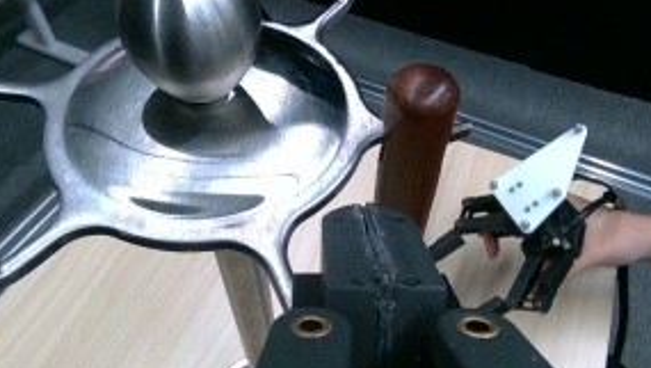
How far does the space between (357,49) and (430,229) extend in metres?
1.290

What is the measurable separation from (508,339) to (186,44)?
8.4 cm

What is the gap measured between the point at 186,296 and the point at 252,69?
0.433 m

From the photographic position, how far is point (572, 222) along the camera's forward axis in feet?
1.293

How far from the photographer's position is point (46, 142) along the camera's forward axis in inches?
4.96

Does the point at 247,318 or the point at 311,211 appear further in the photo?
the point at 247,318

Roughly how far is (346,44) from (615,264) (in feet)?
4.791

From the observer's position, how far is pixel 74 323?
19.64 inches

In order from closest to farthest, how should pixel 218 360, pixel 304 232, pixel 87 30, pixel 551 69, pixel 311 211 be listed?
pixel 311 211 → pixel 218 360 → pixel 304 232 → pixel 551 69 → pixel 87 30

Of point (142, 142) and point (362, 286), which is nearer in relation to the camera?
point (362, 286)

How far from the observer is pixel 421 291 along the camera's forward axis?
7.8 centimetres

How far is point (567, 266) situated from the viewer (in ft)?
1.361

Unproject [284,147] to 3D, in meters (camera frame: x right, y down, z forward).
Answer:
(-0.010, -0.009, 0.124)

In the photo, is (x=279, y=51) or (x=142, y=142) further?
(x=279, y=51)

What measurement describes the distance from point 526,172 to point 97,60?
1.134ft

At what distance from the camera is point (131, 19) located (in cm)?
10.7

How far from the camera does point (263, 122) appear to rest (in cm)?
12.6

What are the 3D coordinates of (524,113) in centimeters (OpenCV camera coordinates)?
(63.6, -22.5, 160.9)

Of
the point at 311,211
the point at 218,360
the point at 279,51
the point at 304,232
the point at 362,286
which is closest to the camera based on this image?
the point at 362,286

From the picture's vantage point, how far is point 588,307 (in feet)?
1.710

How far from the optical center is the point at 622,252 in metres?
0.434

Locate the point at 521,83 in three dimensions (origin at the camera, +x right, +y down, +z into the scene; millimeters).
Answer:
(660, -336, 1694)

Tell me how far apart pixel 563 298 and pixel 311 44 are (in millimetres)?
491
